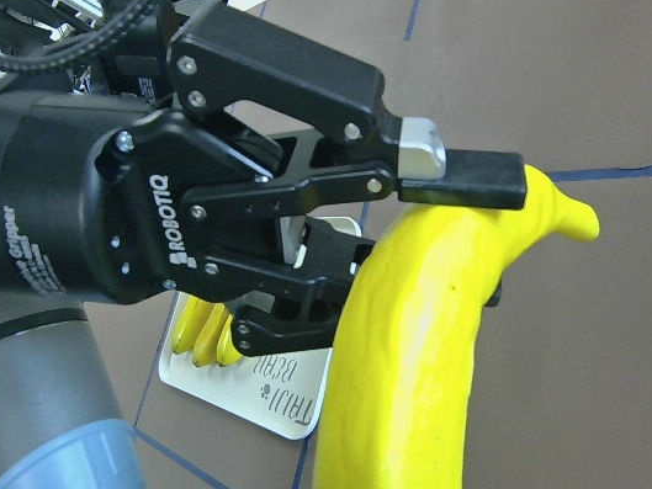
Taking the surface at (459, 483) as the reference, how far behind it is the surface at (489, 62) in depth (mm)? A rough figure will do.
462 mm
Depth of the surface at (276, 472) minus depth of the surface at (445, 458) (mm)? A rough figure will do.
500 mm
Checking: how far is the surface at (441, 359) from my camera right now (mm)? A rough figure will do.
159 mm
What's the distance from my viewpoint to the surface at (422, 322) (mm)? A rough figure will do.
160 mm
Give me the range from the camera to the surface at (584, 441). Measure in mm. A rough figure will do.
430 mm
